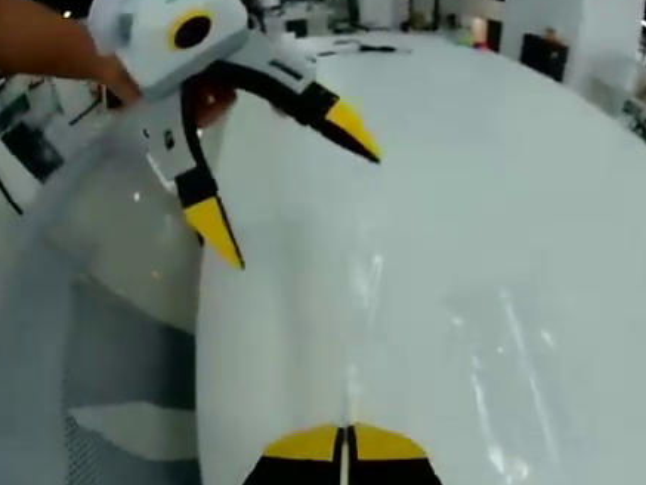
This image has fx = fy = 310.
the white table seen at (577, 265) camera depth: 26.0 cm.
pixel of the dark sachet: Can't see any dark sachet.
